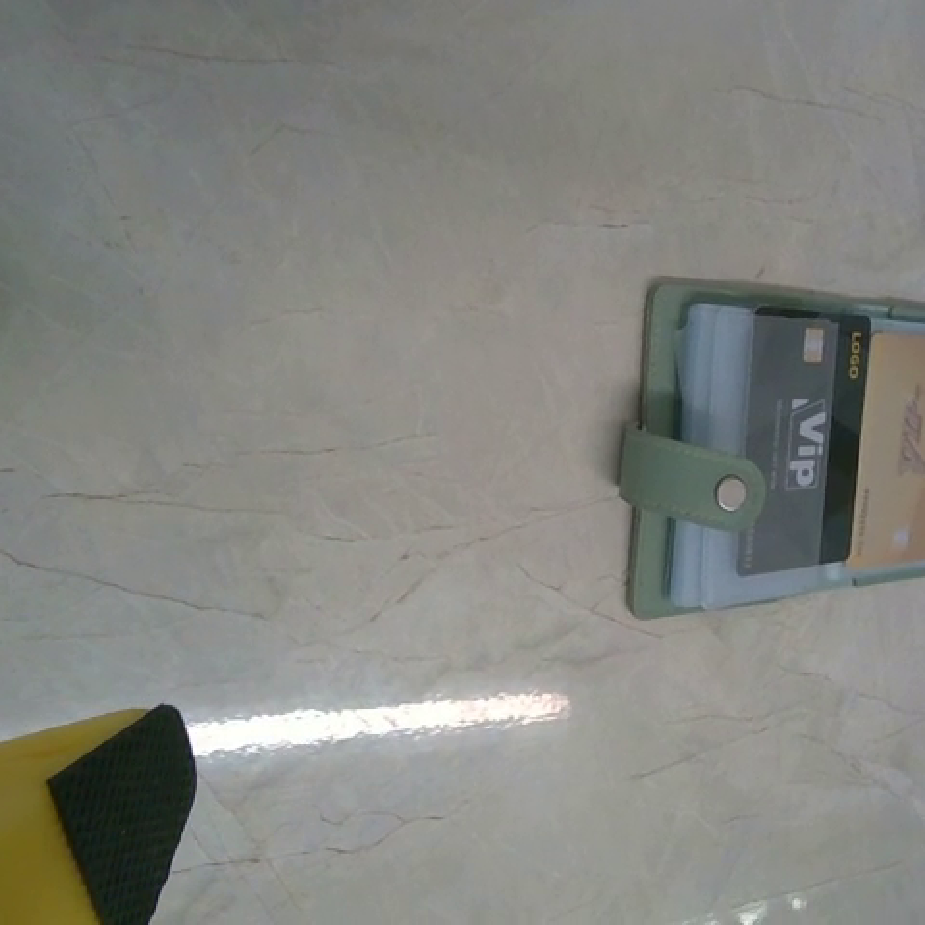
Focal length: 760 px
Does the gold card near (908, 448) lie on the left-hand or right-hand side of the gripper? right
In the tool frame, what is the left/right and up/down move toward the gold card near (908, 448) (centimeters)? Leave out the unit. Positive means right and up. 13, -4
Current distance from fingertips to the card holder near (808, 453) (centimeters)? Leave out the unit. 18
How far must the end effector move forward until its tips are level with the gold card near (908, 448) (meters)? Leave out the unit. 0.19
